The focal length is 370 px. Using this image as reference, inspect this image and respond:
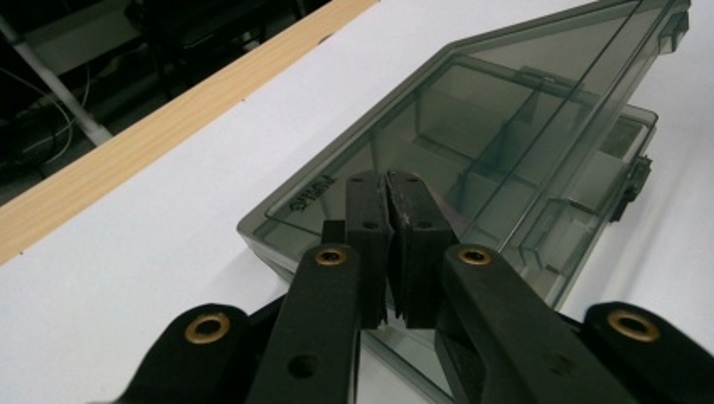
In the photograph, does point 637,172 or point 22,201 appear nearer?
point 637,172

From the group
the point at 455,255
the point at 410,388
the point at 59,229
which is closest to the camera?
the point at 455,255

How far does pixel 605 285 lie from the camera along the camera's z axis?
188 mm

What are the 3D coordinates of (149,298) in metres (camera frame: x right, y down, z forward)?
(-0.124, 0.058, 0.217)

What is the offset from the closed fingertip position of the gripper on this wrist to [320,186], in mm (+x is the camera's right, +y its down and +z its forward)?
(-29, -11, 88)

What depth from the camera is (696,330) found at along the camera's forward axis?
6.70 inches

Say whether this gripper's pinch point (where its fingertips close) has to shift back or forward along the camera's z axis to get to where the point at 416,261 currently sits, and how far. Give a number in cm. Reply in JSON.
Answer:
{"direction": "back", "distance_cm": 2.9}

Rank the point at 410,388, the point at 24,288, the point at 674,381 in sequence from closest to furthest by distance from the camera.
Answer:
1. the point at 674,381
2. the point at 410,388
3. the point at 24,288

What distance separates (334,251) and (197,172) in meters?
0.239

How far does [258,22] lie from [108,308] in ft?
3.385

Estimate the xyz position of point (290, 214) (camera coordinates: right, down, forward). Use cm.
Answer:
(-3.4, 0.6, 18.6)

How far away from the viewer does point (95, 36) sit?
125.7 centimetres

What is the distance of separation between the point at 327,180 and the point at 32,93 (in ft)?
5.959

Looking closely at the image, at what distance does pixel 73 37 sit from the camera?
1.214m

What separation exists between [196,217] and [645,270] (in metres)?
0.271

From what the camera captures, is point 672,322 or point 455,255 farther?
point 672,322

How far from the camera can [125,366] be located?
0.634ft

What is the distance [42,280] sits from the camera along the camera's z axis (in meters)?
0.235

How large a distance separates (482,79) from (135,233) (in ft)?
0.845

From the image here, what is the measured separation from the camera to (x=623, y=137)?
0.674 ft

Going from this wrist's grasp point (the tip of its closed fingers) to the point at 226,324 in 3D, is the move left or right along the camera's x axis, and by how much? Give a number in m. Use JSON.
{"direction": "left", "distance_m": 0.032}

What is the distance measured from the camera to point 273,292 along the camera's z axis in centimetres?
21.0

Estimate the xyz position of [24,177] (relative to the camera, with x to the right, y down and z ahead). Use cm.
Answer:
(-119.1, -8.9, 129.9)

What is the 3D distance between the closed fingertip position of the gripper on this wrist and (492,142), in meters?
0.120

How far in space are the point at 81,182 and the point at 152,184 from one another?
9.7 cm

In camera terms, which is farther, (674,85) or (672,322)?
(674,85)

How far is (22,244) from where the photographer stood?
284 millimetres
